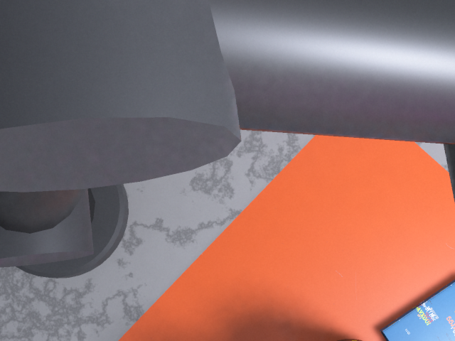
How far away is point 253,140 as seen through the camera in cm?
71.1

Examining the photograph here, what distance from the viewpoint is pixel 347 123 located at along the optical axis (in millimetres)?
253

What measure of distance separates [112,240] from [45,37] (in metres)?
0.499

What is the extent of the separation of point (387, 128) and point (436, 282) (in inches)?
18.34

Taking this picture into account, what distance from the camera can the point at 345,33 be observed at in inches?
8.93

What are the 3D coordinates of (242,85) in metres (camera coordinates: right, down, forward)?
(0.005, -0.028, 0.224)

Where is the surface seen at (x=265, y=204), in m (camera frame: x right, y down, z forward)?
(0.039, 0.035, 0.699)

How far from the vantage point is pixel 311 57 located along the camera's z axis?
22.5cm

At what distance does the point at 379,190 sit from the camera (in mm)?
701

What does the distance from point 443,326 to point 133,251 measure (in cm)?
31.5

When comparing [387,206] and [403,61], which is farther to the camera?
[387,206]

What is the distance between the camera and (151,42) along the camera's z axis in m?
0.185

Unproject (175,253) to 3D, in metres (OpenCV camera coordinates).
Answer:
(-0.052, 0.085, 0.691)

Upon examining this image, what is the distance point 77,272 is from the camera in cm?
65.7

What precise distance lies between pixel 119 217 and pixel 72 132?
48.6cm

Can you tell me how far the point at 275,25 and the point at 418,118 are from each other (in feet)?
0.239

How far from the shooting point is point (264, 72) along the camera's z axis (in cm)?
22.3

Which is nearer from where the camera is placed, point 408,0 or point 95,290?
point 408,0

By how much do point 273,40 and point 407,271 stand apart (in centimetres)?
51.6

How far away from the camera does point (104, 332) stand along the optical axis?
67.8 centimetres
